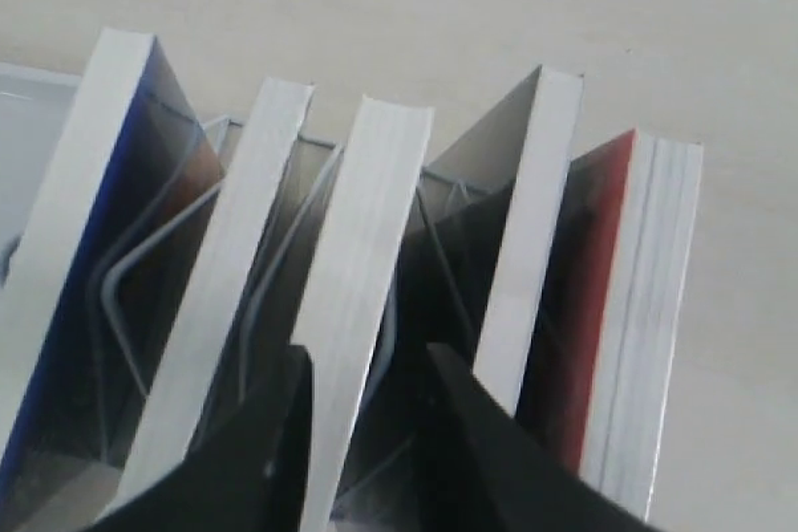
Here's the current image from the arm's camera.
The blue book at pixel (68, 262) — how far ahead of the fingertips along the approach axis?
0.029 m.
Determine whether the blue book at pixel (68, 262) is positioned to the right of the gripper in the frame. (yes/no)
No.
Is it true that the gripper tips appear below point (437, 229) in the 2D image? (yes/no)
Yes.
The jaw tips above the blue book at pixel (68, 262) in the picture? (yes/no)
No.
